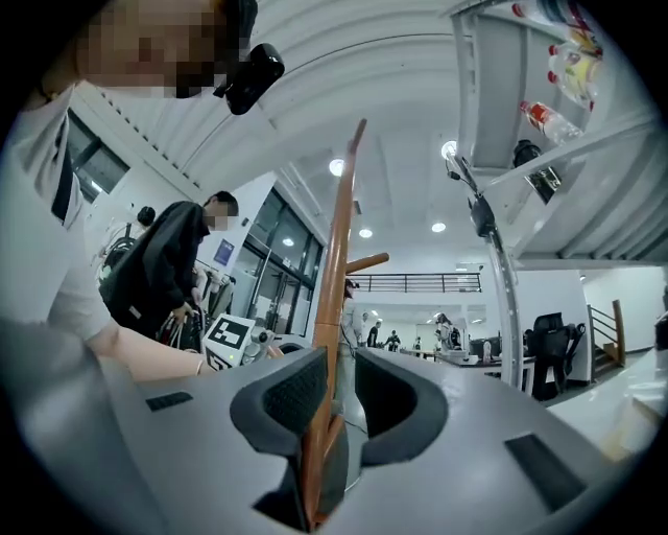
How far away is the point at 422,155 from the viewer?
2958 mm

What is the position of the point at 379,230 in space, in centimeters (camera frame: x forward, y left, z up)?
(566.3, -154.4, 148.8)

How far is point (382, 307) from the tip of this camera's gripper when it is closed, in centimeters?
601.9

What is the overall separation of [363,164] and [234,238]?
3429mm

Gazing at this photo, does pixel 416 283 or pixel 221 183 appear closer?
pixel 221 183

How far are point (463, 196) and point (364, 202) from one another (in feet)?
9.60

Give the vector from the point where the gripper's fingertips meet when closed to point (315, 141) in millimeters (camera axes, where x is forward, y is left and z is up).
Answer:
(1020, 182, 1157)

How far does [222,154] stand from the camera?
4.670ft

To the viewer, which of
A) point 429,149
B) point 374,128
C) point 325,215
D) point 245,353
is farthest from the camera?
point 325,215

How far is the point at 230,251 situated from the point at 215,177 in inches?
54.64

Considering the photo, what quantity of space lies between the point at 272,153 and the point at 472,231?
6179mm

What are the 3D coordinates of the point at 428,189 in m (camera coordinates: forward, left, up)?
(3.738, -2.503, 2.234)

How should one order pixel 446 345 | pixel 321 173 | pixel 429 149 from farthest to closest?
pixel 321 173
pixel 429 149
pixel 446 345

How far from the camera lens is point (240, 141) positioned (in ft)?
4.22

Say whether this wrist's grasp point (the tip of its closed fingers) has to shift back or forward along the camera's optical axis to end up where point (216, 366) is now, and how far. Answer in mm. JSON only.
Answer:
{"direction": "forward", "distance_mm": 76}

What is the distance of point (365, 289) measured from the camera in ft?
19.96

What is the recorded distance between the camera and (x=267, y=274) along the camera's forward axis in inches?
153.26

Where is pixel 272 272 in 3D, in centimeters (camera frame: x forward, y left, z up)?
(405.1, 173.8, -4.7)

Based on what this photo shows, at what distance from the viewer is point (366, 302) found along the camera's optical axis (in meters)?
5.92

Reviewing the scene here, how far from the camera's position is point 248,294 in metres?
3.39

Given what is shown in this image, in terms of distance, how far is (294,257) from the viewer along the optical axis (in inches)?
187.62

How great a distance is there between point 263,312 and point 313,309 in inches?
75.16

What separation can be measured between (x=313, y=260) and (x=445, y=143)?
202.11 inches

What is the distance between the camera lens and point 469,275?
4694mm

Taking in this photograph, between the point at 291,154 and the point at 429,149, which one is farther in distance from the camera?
the point at 429,149

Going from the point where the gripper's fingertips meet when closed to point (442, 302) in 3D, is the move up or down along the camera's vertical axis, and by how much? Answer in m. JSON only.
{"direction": "down", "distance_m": 1.044}
